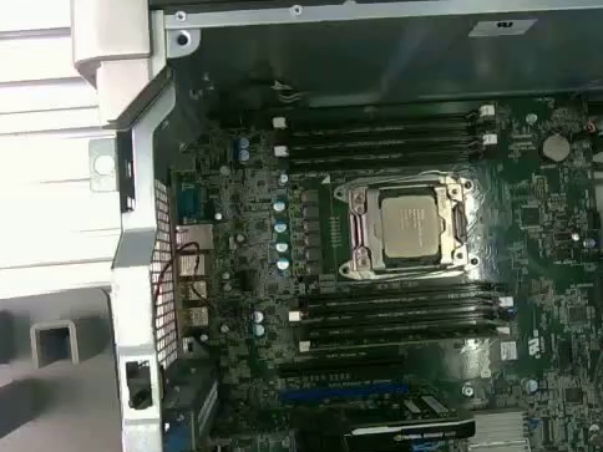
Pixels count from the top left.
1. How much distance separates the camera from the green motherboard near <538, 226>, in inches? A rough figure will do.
14 inches
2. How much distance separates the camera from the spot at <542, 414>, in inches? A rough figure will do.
14 inches
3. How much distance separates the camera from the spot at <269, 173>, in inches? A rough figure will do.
14 inches
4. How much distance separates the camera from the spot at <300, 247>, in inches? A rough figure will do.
14 inches
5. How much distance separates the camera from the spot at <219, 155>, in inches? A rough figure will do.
14 inches
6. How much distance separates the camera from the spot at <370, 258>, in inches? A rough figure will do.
14 inches
